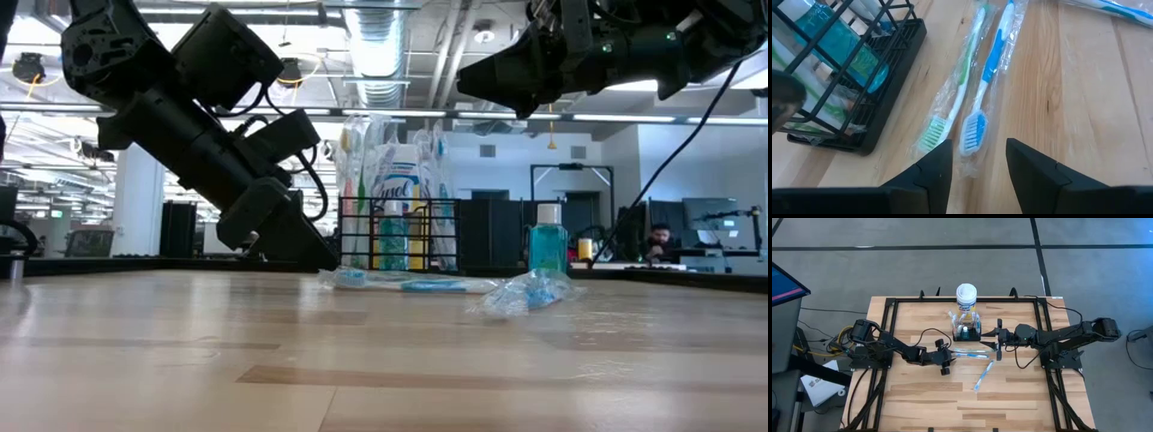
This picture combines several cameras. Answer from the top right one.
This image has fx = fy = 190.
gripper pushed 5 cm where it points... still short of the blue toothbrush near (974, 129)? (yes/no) no
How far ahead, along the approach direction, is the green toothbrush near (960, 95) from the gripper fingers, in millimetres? 55
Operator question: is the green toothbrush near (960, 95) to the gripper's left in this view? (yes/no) yes
